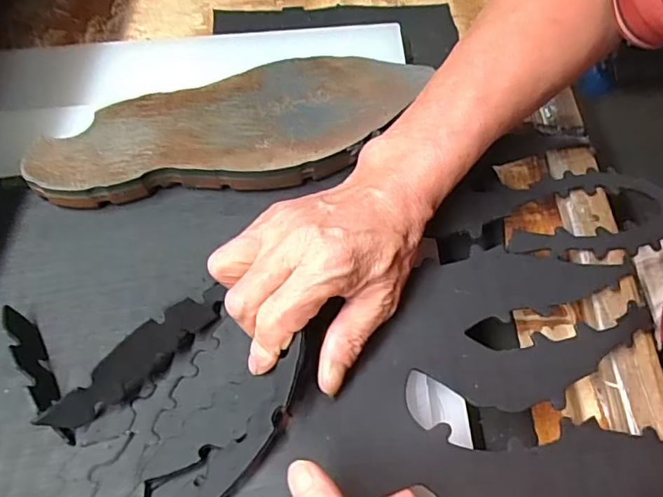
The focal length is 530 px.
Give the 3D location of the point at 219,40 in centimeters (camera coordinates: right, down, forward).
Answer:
(-10.5, -19.5, 49.9)

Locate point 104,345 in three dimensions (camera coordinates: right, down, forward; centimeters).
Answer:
(-13.8, 5.9, 32.4)

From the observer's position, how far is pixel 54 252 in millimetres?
365

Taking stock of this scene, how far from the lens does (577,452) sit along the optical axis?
28.6cm

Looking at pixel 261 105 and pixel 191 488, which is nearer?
pixel 191 488

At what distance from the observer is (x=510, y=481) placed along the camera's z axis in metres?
0.27

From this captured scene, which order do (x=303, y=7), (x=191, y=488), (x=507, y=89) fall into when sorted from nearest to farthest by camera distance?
(x=191, y=488) → (x=507, y=89) → (x=303, y=7)

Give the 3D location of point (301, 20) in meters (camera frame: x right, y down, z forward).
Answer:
(-0.029, -0.218, 0.509)

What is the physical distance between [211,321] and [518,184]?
0.889ft

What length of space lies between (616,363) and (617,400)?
0.88 inches

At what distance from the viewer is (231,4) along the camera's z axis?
21.87 inches

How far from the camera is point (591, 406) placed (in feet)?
1.14

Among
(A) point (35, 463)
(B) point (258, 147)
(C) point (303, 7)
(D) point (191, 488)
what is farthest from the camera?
(C) point (303, 7)

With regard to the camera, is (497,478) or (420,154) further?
(420,154)

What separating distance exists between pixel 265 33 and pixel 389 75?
0.15 m

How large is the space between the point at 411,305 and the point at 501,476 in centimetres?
10.6

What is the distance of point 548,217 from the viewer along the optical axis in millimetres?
415

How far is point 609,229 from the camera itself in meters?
0.38

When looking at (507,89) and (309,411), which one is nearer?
(309,411)

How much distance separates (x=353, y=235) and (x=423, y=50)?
293 millimetres

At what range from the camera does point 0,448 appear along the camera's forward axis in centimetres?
29.5

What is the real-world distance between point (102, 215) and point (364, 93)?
209 millimetres

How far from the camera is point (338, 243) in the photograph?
0.29m
